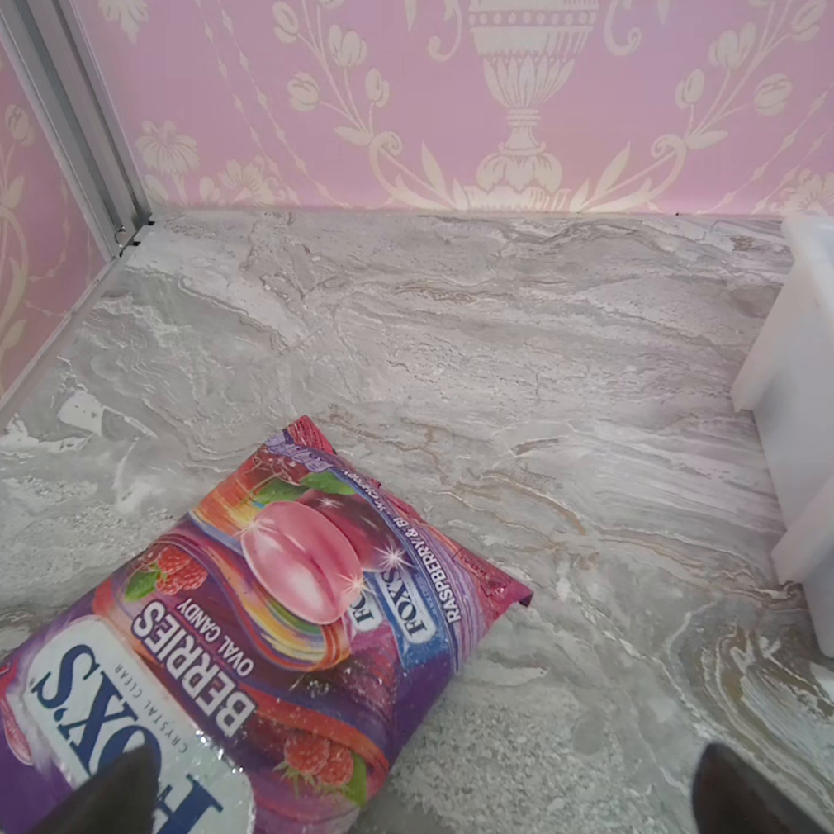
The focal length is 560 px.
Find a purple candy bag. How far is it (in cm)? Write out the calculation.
Location: (239, 642)
Edge pixels: (86, 593), (365, 806)
Size in the image = √((365 - 86)² + (806 - 593)²) = 351 px
Physical size ≈ 11.9 cm
Distance from the camera = focal length · physical size / size in the image = 560 · 11.9 / 351 = 19.0 cm
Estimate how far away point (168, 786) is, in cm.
15.9
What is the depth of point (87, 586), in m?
0.229
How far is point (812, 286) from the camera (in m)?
0.215
